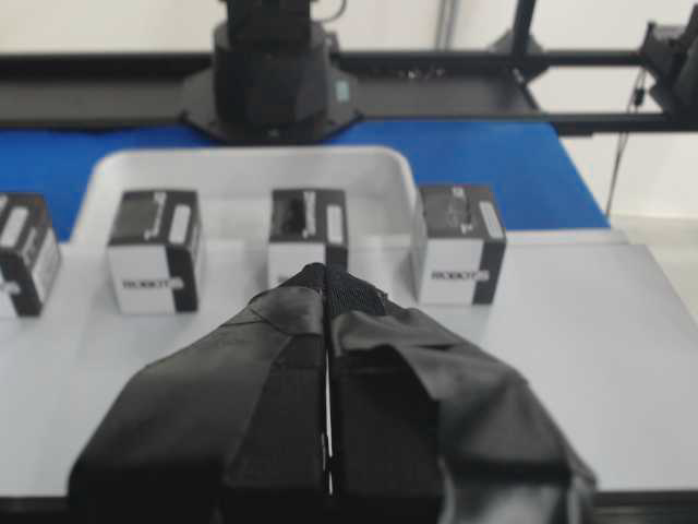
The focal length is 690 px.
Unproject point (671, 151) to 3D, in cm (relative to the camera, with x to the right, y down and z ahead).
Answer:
(90.5, -28.8, 186.8)

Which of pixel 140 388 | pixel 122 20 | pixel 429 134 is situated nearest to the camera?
pixel 140 388

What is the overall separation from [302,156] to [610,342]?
0.333 metres

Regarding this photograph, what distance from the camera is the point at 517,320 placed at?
433mm

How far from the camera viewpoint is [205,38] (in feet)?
5.102

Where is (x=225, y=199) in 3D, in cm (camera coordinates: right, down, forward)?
(-10.4, -5.5, 65.2)

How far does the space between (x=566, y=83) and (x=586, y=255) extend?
54.47 inches

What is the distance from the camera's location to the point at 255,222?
624 mm

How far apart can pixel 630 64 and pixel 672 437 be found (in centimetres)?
71.1

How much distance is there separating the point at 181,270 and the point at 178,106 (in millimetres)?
417

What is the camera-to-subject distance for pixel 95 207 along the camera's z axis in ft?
1.940

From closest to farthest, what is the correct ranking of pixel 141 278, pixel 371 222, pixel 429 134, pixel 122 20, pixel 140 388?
pixel 140 388 < pixel 141 278 < pixel 371 222 < pixel 429 134 < pixel 122 20

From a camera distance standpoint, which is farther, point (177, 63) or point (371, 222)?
point (177, 63)

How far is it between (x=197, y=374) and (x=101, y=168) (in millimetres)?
580

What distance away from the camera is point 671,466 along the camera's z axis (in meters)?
0.351

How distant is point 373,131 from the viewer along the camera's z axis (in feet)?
2.470

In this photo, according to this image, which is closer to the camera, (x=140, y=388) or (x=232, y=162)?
(x=140, y=388)

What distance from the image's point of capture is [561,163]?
28.03 inches

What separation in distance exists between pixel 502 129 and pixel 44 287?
0.519m

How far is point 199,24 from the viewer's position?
1.533 m

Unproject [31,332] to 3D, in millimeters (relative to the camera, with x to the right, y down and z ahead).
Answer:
(-183, 45, 416)

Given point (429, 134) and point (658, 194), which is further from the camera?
point (658, 194)

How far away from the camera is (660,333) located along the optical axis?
0.427 meters
